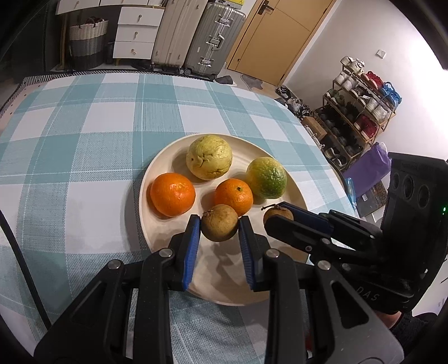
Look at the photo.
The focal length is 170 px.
Would cropping away the left half of this picture keep the part of the checked blue-and-white cloth @ (80, 142) in view?
(A) yes (B) no
(B) no
Nudging the checked blue-and-white cloth @ (80, 142) so it sits further from the image's vertical centre line means moving it which way, right or left?
(A) left (B) right
(A) left
